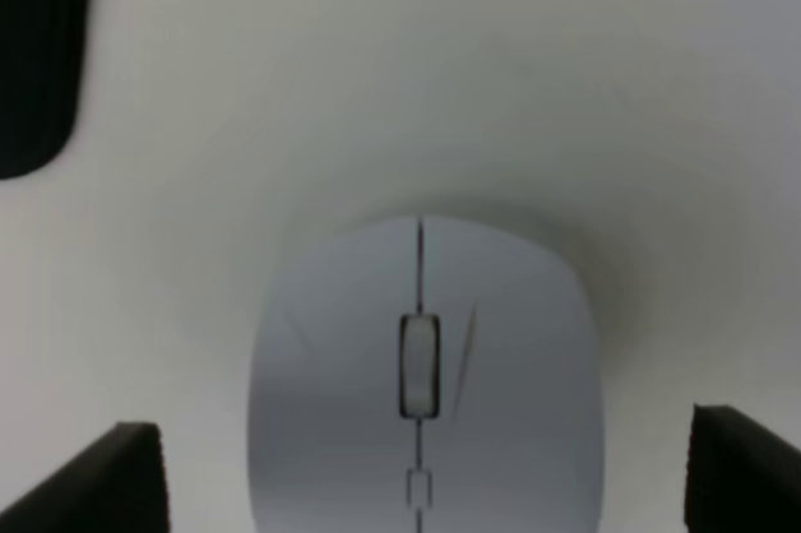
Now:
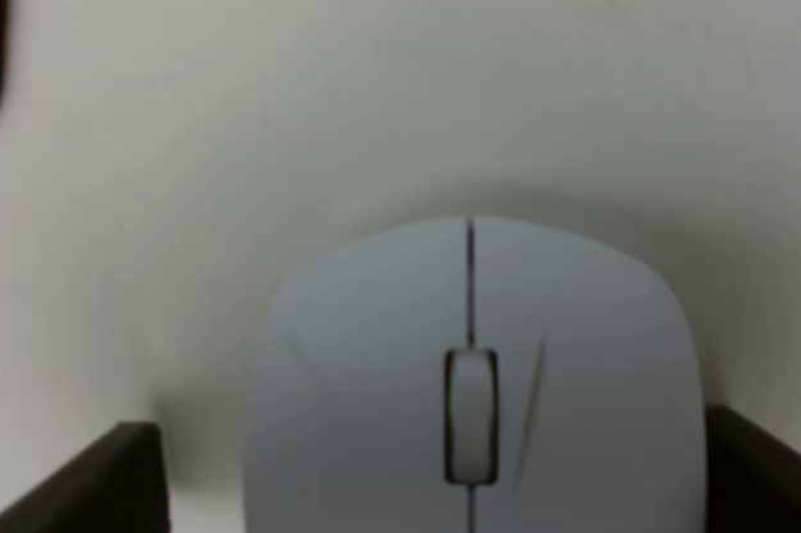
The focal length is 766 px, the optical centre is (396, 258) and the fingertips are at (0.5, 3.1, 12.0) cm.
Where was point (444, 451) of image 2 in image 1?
[399, 392]
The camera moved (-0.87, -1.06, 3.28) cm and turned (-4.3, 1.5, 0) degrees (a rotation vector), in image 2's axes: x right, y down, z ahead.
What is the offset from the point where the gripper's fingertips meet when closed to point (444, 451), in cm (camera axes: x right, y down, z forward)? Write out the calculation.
Match in image 1: (399, 392)
Lens distortion: small
With the camera's turn undone = (399, 392) rotated by (4.3, -1.5, 0) degrees = (379, 333)
Disparity in y = 333 - 451 = -118 px
Pixels from centre = 333 - 258 = 75 px
Depth = (focal length · move down - pixels from centre · move ahead) / disparity = (766 · (-1.06) - 75 · 3.28) / (-118) = (-811.96 - 246) / (-118) = -1057.96 / (-118) = 9.0 cm
Right of the camera = (x - centre x) · depth / focal length = (444 - 396) · 9.0 / 766 = 0.6 cm
Down from the camera = (y - centre y) · depth / focal length = (451 - 258) · 9.0 / 766 = 2.3 cm
Offset = (right, down, depth) - fingertips = (0.6, 2.3, 9.0) - (0.5, 3.1, 12.0) = (0.1, -0.8, -3.0) cm
If I closed now, would that point be between the fingertips? no
